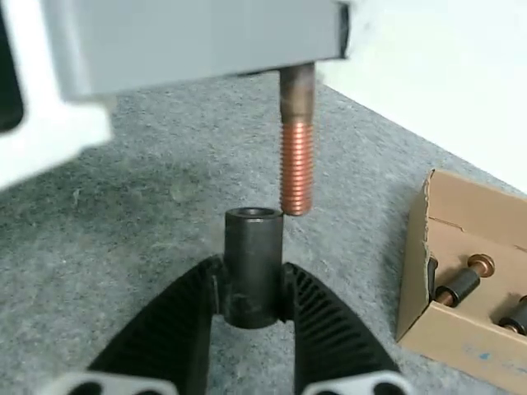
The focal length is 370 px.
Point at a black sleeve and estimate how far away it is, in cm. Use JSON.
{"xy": [253, 262], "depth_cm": 11.1}
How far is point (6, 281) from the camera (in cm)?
22.9
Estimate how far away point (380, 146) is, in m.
0.446
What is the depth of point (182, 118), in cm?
40.7
